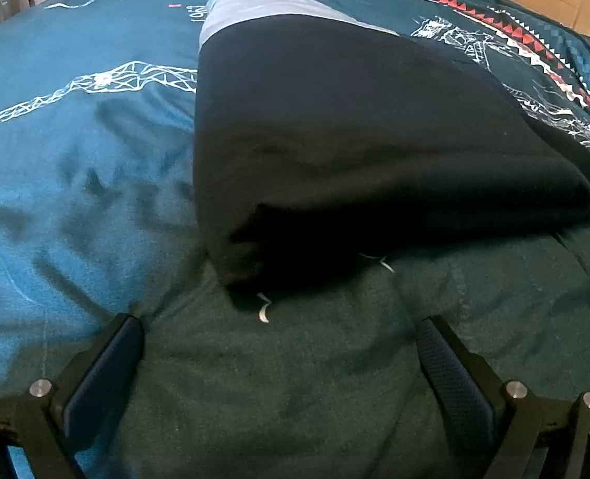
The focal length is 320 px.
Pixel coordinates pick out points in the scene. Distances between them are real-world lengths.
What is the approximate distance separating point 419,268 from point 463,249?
0.03 metres

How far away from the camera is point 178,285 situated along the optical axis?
10.2 centimetres

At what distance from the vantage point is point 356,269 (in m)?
0.11

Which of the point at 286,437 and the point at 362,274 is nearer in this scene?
the point at 286,437

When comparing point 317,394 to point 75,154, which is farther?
point 75,154

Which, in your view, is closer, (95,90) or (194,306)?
(194,306)

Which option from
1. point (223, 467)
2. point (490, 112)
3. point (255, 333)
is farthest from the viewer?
point (490, 112)

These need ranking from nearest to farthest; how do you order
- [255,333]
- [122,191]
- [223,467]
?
[223,467] < [255,333] < [122,191]

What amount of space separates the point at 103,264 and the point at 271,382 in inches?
2.74

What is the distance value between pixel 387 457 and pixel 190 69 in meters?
0.24

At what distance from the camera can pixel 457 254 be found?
0.12 meters

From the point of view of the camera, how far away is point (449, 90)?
0.17 metres

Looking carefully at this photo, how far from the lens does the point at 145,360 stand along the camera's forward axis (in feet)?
0.29

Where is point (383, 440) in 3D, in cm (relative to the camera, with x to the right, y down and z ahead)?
(2.7, 6.0, 8.0)

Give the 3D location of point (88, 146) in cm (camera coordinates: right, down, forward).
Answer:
(-10.2, -4.7, 13.3)

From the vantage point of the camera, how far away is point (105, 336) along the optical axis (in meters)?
0.08

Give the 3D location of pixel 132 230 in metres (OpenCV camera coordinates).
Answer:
(-0.060, -0.003, 0.109)

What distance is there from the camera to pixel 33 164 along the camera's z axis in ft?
0.40

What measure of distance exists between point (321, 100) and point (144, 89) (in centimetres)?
11.4

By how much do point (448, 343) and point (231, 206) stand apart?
7.9 centimetres

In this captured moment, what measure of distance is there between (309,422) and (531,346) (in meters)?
0.10

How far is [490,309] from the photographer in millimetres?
111

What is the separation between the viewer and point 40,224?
100 millimetres
